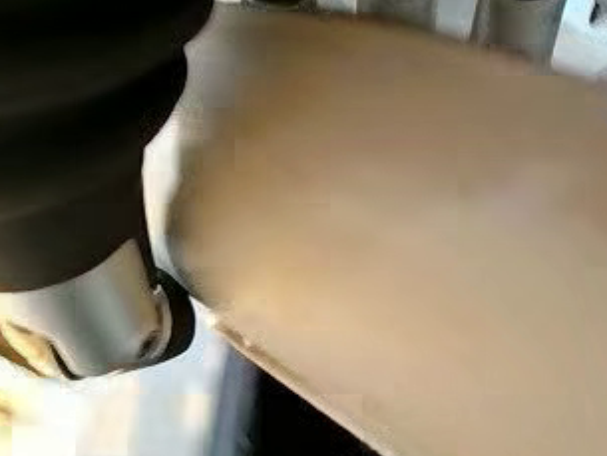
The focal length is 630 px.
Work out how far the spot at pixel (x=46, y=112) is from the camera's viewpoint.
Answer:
About 62 mm
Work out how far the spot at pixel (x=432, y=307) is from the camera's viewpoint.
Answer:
About 89 mm
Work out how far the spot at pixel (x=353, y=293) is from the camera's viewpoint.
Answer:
About 96 mm
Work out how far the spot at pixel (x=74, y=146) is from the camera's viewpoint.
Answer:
About 65 mm
